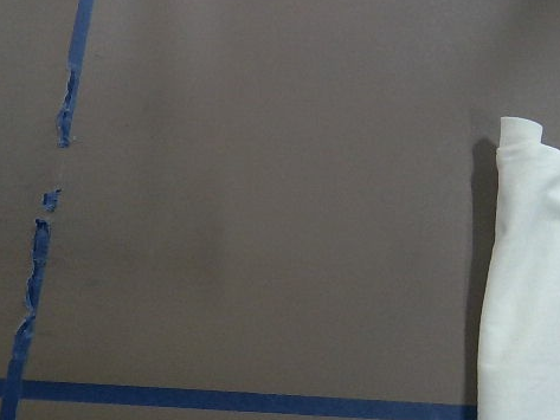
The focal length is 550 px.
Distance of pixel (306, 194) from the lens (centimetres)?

33.9 cm

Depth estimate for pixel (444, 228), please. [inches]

13.2 in

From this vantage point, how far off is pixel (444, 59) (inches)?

14.6 in

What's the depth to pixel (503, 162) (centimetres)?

34.9 cm

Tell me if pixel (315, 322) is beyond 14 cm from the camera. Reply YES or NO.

YES

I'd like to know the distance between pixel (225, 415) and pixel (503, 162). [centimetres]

22.8 cm

